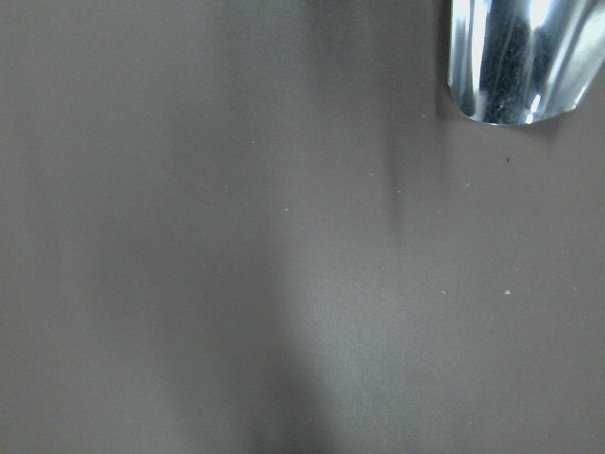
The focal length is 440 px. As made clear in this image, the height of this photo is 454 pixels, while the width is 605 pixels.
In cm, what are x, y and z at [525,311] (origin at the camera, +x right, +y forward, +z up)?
(13.6, 26.8, -5.3)

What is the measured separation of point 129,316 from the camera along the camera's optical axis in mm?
276

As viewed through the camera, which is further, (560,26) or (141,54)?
(141,54)

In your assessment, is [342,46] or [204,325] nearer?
[342,46]

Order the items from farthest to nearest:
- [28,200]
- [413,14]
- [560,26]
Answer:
[28,200] → [413,14] → [560,26]

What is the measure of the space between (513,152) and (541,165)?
0.059 feet

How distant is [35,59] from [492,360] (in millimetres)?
330

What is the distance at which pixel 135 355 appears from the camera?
0.280m

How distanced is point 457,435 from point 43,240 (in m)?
0.289

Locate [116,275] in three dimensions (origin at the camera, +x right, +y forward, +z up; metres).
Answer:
(-0.116, 0.272, -0.031)

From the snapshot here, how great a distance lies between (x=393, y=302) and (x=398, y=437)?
0.091 m

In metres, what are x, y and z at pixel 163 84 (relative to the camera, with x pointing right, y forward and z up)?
(-0.082, 0.254, 0.082)

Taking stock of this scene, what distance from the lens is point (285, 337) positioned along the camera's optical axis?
27.5 cm

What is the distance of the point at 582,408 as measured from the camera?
277 mm

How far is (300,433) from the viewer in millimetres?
285

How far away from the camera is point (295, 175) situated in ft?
0.852

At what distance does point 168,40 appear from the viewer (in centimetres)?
25.0

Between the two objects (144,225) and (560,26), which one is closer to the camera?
(560,26)

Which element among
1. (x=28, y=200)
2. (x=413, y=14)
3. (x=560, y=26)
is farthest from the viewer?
(x=28, y=200)

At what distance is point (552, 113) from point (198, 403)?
0.891 feet

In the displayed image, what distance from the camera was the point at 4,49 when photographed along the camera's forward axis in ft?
0.831

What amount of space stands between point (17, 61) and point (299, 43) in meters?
0.165

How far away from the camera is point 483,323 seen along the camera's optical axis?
10.64 inches
